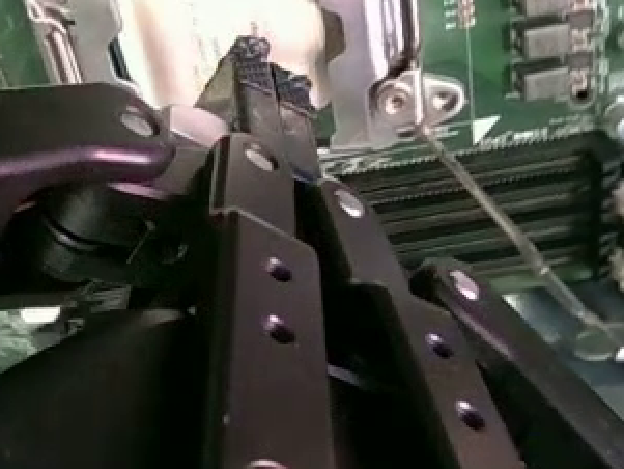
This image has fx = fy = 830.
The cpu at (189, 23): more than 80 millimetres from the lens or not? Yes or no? Yes
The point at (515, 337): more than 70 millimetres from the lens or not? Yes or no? Yes
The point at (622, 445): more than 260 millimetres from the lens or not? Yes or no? No
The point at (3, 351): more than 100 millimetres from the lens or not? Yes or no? Yes
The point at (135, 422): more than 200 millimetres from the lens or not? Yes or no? No
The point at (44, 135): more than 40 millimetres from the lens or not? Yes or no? Yes
